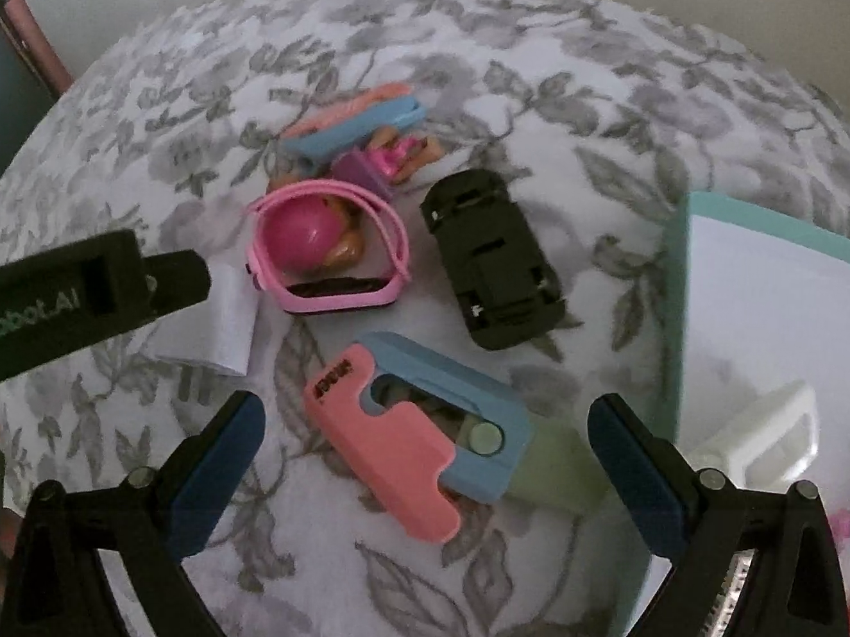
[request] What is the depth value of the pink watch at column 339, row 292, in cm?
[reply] 14.7 cm
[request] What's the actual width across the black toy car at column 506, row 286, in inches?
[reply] 1.4 in
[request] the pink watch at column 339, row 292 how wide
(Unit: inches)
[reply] 2.4 in
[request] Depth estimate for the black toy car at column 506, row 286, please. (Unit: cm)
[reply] 13.1 cm
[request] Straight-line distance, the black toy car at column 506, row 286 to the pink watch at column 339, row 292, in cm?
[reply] 6.2 cm
